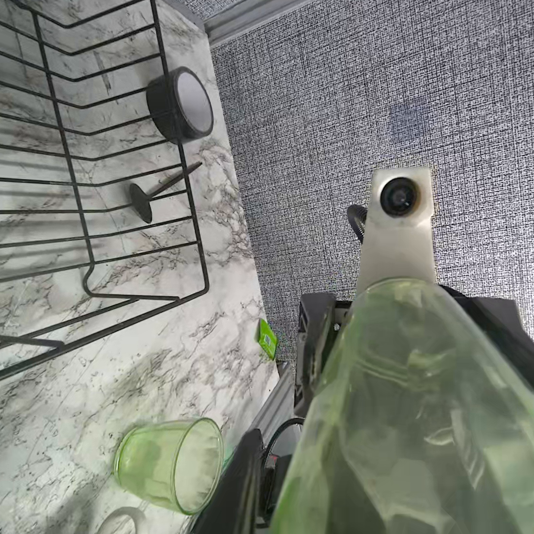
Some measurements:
Q1. How far are you from the handle at <127, 512>? Measure from the fingertips. Use cm. Round it.
A1. 30 cm

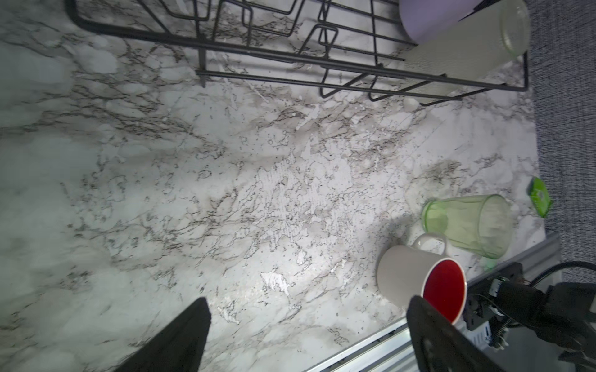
Q2. How far are you from the handle? Measure from the fingertips. Use cm. Round it.
A2. 29 cm

